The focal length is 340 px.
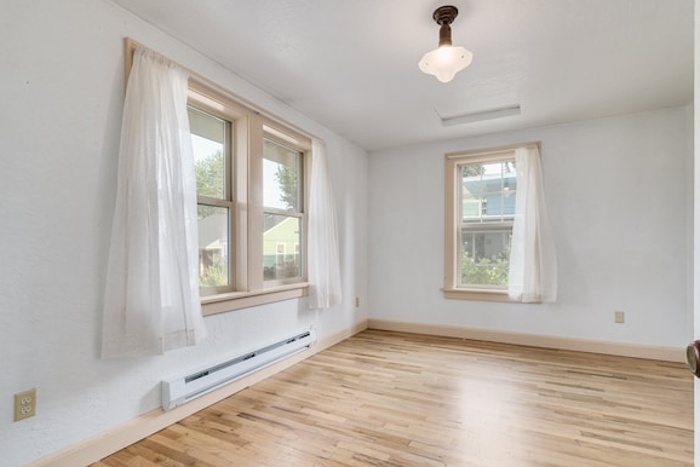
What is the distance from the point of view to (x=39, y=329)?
1.51 metres

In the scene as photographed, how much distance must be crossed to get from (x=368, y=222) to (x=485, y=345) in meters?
2.04

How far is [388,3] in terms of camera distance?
1.79 metres

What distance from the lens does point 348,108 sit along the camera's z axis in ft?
10.5

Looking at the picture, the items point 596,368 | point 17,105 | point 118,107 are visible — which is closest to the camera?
point 17,105

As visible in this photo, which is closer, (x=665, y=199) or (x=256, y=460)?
(x=256, y=460)

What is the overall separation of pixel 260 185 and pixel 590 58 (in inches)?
102

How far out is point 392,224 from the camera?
14.4ft

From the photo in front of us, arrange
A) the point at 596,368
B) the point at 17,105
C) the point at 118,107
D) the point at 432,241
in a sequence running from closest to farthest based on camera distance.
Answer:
the point at 17,105, the point at 118,107, the point at 596,368, the point at 432,241

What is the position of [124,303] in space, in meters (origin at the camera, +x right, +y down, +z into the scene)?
(-1.16, 0.36, 1.73)

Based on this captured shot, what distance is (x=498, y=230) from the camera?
3862 millimetres

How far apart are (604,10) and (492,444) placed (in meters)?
2.45

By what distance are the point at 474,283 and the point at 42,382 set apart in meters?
3.77

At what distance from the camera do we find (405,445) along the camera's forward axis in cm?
177

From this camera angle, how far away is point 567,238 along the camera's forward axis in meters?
3.48

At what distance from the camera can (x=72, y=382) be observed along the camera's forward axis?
63.5 inches

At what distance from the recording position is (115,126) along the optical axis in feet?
5.94

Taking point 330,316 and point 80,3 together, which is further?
point 330,316

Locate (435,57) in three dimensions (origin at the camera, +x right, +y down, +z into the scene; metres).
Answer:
(0.47, -0.97, 1.84)

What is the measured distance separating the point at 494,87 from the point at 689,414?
261 centimetres

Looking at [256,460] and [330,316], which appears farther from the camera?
[330,316]

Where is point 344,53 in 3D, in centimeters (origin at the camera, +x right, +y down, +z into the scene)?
(-4, -122, 228)

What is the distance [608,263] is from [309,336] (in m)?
3.06
